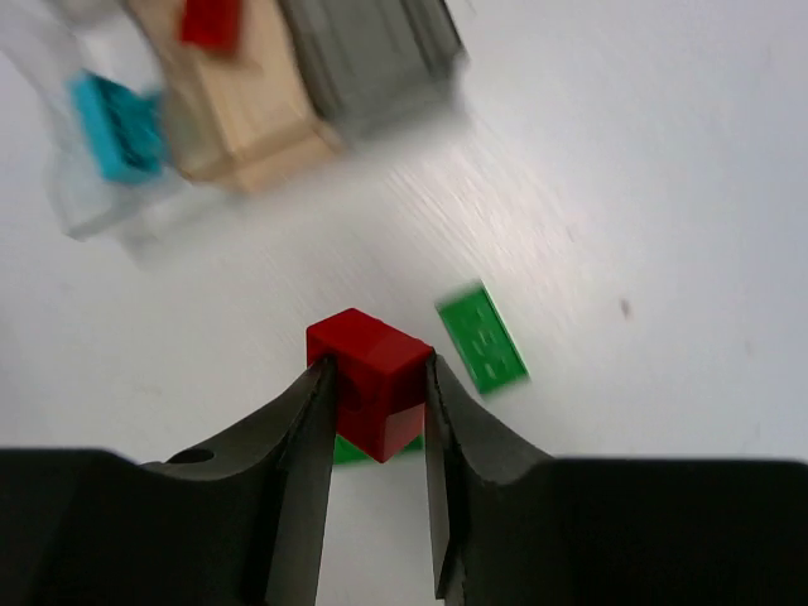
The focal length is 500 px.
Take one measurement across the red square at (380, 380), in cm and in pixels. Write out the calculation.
Actual size ≈ 4.3 cm
Edge pixels: (349, 310), (408, 443)
Apparent size = √((408 - 349)² + (443 - 310)²) = 145 px
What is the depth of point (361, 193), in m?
0.307
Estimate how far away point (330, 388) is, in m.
0.115
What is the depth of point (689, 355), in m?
0.286
